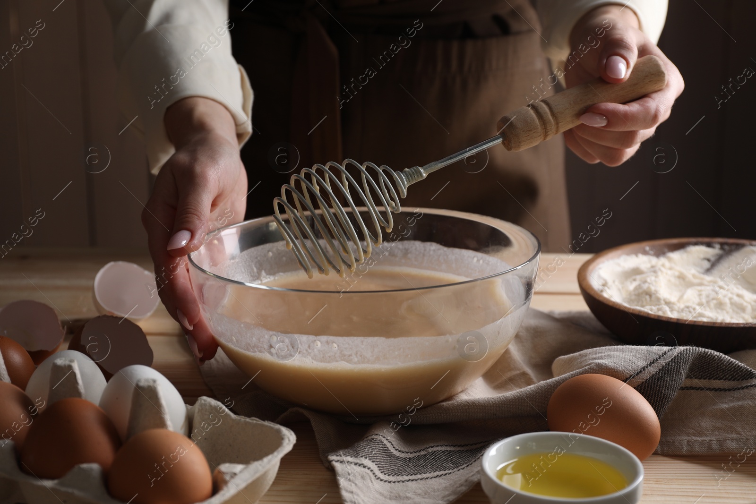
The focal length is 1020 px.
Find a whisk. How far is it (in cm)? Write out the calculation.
Pixel: (388, 195)
Edges: (285, 237), (663, 65)
Size in the image = √((663 - 285)² + (237 - 65)²) = 415 px
Real size ≈ 26.2 cm
Distance from the camera = focal length × real size / size in the image = 1020 × 26.2 / 415 = 64.4 cm
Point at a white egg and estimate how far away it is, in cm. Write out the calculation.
Pixel: (125, 394)
Edges: (104, 390), (186, 409)
Size in the image = √((186 - 104)² + (409 - 390)²) = 84 px
Real size ≈ 4.3 cm
Distance from the camera = focal length × real size / size in the image = 1020 × 4.3 / 84 = 52.2 cm
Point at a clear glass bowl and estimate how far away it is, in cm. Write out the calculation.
Pixel: (365, 326)
Edges: (207, 320), (531, 296)
Size in the image = √((531 - 207)² + (320 - 296)²) = 325 px
Real size ≈ 18.9 cm
Distance from the camera = focal length × real size / size in the image = 1020 × 18.9 / 325 = 59.3 cm
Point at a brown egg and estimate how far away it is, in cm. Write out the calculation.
Pixel: (605, 413)
Edges: (554, 394), (661, 433)
Size in the image = √((661 - 554)² + (433 - 394)²) = 114 px
Real size ≈ 6.3 cm
Distance from the camera = focal length × real size / size in the image = 1020 × 6.3 / 114 = 56.4 cm
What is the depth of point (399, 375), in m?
0.579
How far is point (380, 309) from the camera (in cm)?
57.6
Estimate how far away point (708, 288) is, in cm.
71.6
